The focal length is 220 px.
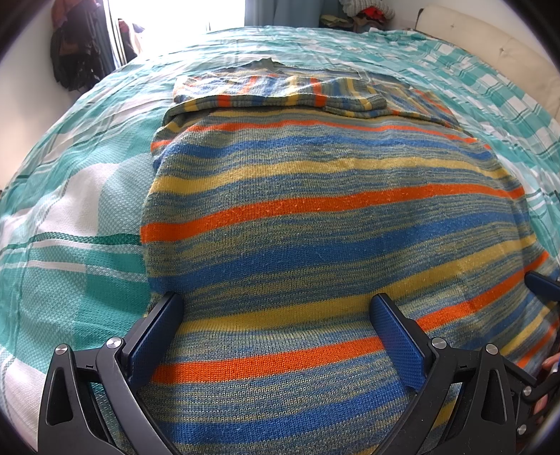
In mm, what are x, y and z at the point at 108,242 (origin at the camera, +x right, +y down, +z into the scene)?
(-97, 8, 98)

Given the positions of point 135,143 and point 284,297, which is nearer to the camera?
point 284,297

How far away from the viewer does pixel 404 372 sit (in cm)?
6.1

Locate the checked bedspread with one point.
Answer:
(64, 218)

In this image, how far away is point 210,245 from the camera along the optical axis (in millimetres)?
100

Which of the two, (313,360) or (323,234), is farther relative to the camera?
(323,234)

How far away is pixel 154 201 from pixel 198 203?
0.081ft

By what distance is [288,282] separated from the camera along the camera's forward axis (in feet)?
0.314

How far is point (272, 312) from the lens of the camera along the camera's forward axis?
91mm

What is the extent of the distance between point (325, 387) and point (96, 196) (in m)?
0.175

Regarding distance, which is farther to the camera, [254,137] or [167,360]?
[254,137]

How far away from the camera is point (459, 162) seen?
13.7 centimetres

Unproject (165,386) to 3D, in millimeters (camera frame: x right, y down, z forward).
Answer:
(-45, 63, 62)

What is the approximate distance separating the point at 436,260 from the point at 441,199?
0.140 ft

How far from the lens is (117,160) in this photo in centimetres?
14.3

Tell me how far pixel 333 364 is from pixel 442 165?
0.155 metres

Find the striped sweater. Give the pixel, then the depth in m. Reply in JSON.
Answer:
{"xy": [314, 225], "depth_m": 0.105}

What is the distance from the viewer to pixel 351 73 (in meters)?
0.289

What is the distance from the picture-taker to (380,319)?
86 millimetres
